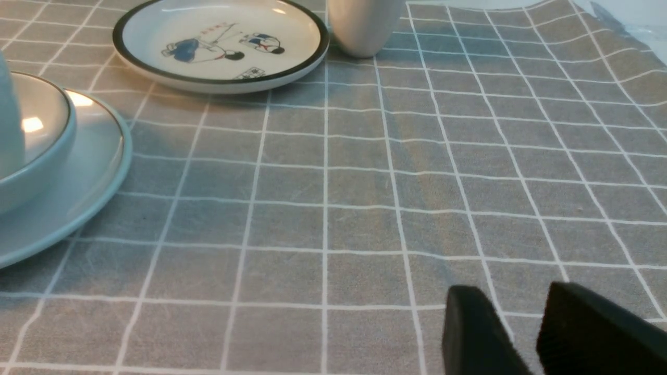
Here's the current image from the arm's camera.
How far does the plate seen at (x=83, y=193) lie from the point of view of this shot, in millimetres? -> About 284 mm.
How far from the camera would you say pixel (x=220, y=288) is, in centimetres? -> About 26.3 cm.
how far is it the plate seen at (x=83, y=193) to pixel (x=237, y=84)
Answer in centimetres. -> About 15.0 cm.
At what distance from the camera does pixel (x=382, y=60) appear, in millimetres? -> About 469 mm.
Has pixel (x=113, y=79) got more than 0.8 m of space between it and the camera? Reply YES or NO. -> NO.
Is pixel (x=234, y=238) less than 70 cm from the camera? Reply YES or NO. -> YES.
